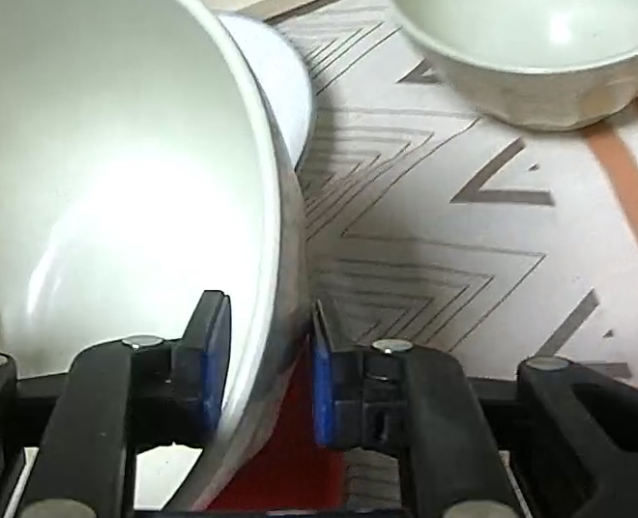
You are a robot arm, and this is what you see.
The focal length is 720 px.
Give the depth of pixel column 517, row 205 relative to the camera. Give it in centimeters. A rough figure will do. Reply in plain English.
Depth: 31 centimetres.
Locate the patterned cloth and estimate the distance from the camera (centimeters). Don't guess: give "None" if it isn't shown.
column 590, row 227, 30 centimetres
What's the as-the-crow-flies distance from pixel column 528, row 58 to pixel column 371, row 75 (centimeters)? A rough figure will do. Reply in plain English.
About 8 centimetres apart.
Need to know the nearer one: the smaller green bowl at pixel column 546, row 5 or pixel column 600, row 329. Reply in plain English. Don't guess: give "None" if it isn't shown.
The closer one is pixel column 600, row 329.
